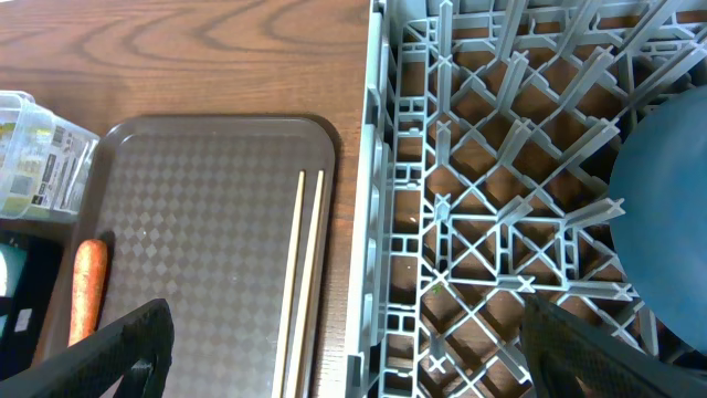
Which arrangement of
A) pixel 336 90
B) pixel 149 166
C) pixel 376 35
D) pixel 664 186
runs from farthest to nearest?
1. pixel 149 166
2. pixel 336 90
3. pixel 376 35
4. pixel 664 186

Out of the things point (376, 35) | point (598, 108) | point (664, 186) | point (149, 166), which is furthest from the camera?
point (149, 166)

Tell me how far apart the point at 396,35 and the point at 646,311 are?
313mm

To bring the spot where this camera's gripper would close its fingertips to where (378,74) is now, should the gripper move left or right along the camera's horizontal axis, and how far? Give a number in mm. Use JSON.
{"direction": "right", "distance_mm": 22}

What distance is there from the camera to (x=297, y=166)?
37.5 cm

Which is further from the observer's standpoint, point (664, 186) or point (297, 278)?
point (297, 278)

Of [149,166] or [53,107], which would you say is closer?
[149,166]

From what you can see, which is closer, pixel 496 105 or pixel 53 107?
pixel 496 105

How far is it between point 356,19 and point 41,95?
44.6 cm

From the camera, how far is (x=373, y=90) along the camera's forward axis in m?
0.270

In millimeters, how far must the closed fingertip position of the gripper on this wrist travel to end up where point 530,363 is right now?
46

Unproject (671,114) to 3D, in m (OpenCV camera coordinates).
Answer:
(0.211, -0.054, 0.234)

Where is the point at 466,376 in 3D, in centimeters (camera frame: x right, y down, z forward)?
(9.4, 14.5, 28.8)

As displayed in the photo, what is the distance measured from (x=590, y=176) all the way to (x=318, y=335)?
10.82 inches

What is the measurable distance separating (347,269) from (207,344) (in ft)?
0.530

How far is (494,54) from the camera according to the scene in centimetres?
34.2

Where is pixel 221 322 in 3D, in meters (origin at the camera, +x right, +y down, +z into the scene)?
(-0.129, 0.125, 0.358)

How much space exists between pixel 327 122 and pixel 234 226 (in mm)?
147

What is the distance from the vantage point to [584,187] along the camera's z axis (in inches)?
11.94

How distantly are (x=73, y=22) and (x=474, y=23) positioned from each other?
0.545 metres

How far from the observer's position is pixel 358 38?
0.395m

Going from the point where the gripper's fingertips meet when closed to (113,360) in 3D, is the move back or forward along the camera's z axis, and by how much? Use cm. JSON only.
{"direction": "back", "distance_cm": 2.6}

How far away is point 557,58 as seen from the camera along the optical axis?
1.067ft

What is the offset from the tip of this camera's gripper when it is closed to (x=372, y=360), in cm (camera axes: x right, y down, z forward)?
(1.9, 9.8, 19.5)

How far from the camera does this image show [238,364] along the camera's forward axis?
0.345m

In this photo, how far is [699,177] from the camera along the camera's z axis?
0.211 metres

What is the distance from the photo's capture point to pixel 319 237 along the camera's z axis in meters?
0.344
